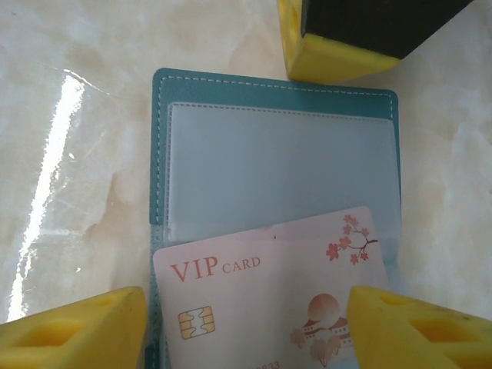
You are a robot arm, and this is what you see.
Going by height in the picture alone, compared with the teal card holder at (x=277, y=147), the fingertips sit lower.
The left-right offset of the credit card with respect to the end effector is 0.8cm right.
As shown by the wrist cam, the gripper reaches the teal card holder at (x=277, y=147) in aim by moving up.
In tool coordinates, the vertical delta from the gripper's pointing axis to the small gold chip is 1.4cm down.
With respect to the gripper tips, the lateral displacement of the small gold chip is 1.7cm left.
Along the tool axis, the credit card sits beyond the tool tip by 1.4cm.
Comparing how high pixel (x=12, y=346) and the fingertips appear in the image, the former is lower.
